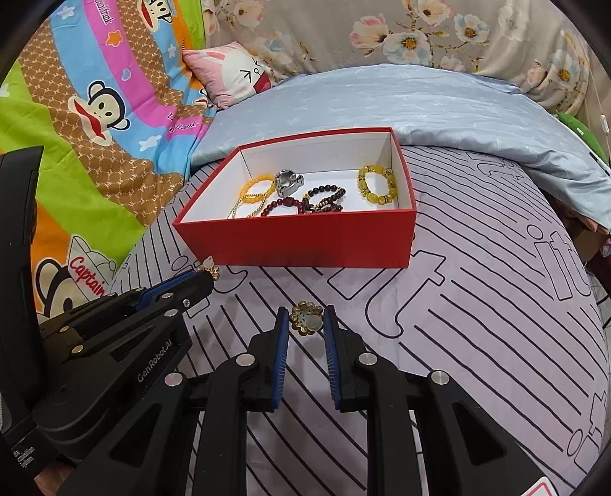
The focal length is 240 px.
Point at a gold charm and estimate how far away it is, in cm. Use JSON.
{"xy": [306, 316], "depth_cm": 12.5}
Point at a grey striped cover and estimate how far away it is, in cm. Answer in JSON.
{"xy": [493, 302], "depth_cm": 15.4}
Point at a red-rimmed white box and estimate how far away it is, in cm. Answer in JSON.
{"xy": [367, 235], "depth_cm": 17.7}
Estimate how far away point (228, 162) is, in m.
0.309
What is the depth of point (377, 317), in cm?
17.9
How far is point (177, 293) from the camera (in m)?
0.124
